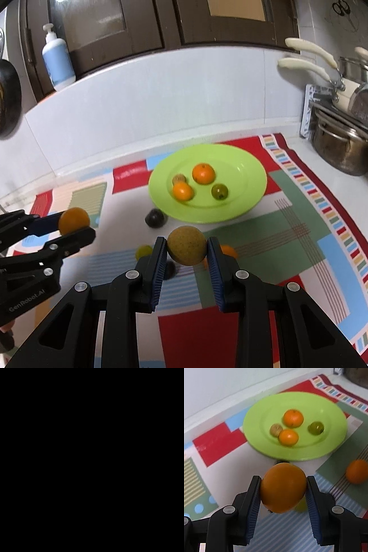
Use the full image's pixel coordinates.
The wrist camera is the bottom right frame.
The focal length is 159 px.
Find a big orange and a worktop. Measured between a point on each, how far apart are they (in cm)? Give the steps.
Big orange: at (283, 488), depth ≈ 9.5 cm
Worktop: at (239, 469), depth ≈ 26.6 cm
Gap across the image ≈ 7.9 cm
Depth gap = 26.6 - 9.5 = 17.1 cm
Distance = sqrt(gap across the image^2 + depth gap^2) = sqrt(7.9^2 + 17.1^2) = 18.8 cm
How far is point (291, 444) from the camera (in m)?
0.280
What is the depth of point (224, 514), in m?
0.071
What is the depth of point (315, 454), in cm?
25.9
